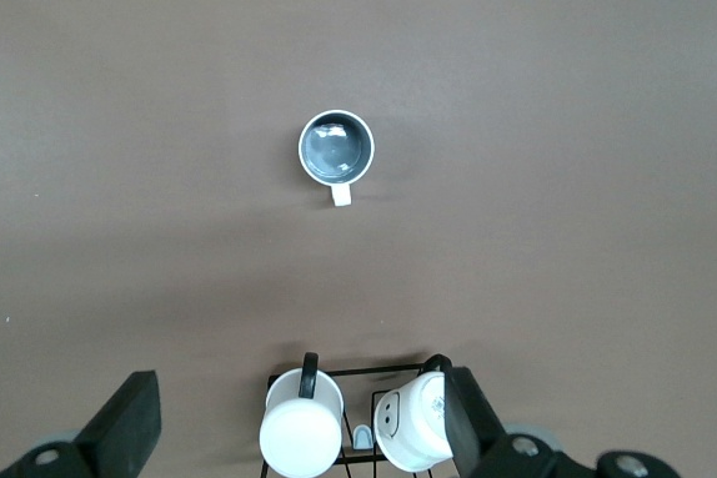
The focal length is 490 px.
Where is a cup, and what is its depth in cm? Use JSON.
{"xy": [301, 423], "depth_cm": 49.4}
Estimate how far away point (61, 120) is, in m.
0.60
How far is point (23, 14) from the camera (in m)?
0.58
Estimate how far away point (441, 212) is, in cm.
62.7
